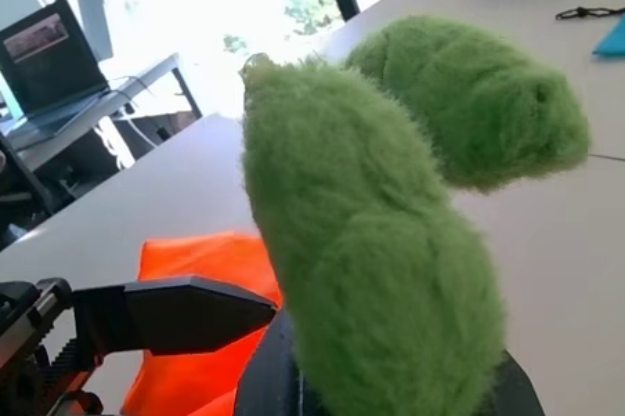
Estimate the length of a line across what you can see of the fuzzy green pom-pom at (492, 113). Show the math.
Physical size ≈ 2.8 cm
Opposite edges: (410, 17), (545, 174)
Size in pixels = √((545 − 410)² + (174 − 17)²) = 207 px
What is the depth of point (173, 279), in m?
0.187
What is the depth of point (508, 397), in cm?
6.5
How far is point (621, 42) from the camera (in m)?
0.407
